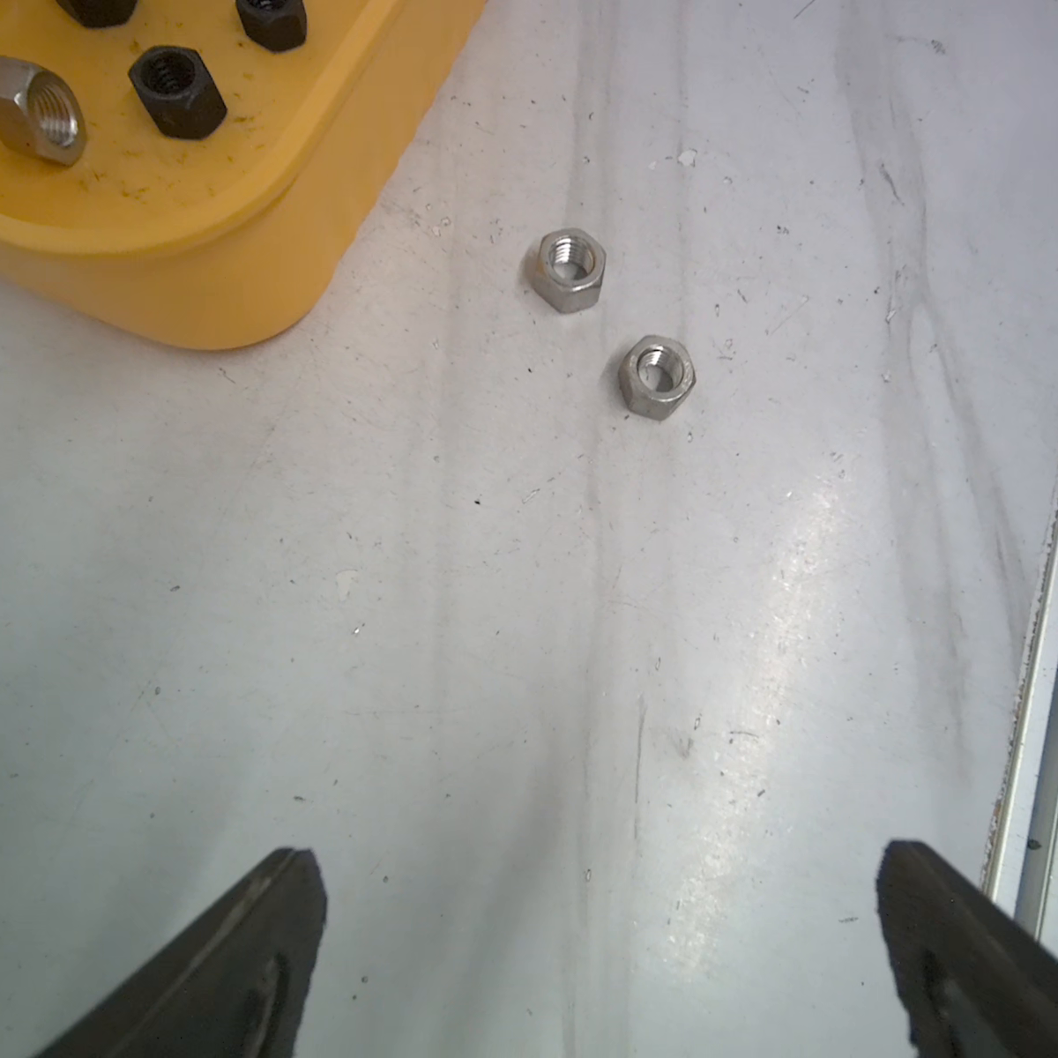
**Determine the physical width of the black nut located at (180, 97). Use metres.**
Roughly 0.023 m.

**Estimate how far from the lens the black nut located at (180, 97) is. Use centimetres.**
Looks like 19.0 cm.

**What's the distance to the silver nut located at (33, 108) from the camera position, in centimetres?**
About 18.0 cm.

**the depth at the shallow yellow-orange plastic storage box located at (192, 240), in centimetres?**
Close to 13.3 cm.

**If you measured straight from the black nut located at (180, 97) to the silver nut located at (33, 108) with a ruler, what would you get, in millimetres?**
Straight line: 40 mm.

